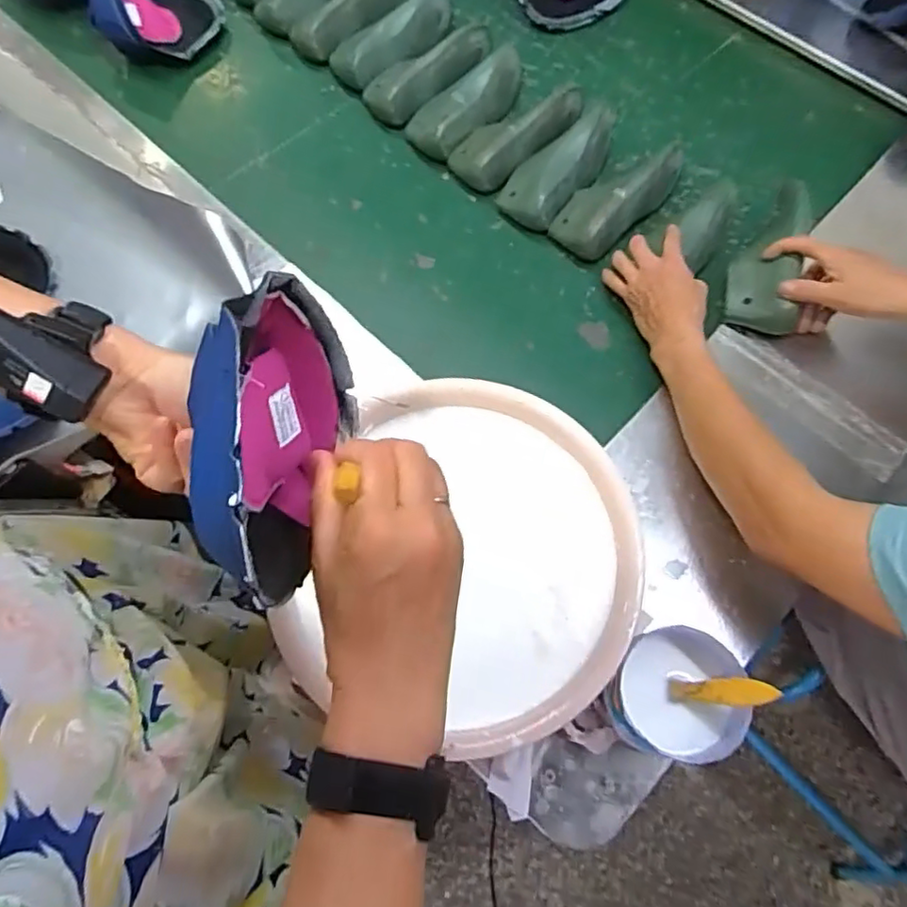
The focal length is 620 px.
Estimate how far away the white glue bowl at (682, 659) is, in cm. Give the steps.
Edges: (605, 708), (752, 709)
Real size ≈ 12.5 cm
Apparent size = √((752 - 605)² + (709 - 708)²) = 147 px
Depth = focal length × real size / apparent size = 620 × 12.5 / 147 = 52.7 cm
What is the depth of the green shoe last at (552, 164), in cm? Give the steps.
Edges: (614, 111), (510, 219)
Real size ≈ 20.1 cm
Apparent size = √((614 - 510)² + (219 - 111)²) = 150 px
Depth = focal length × real size / apparent size = 620 × 20.1 / 150 = 83.1 cm
